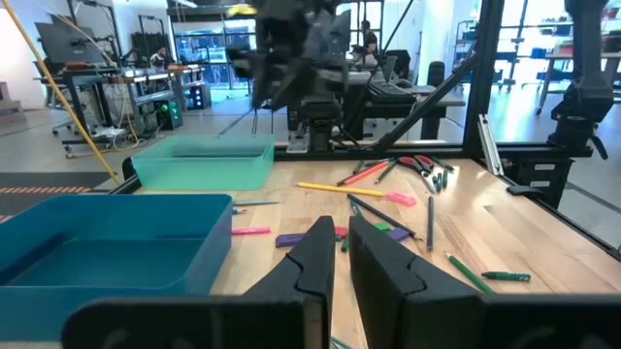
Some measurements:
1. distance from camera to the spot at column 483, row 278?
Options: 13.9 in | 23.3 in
13.9 in
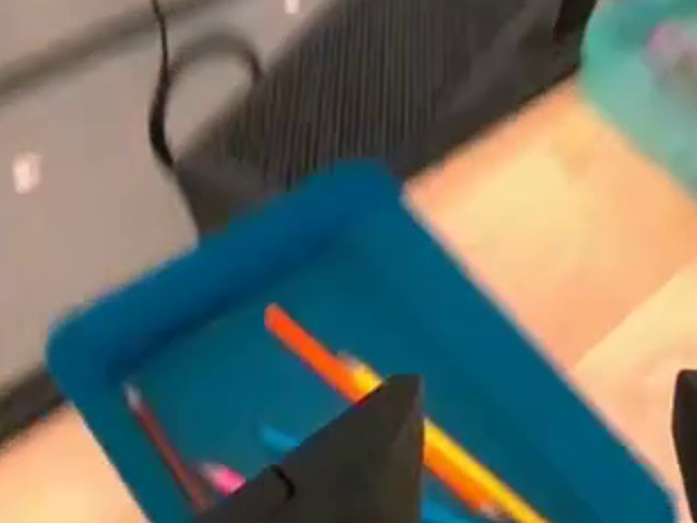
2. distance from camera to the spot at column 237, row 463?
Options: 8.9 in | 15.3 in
15.3 in
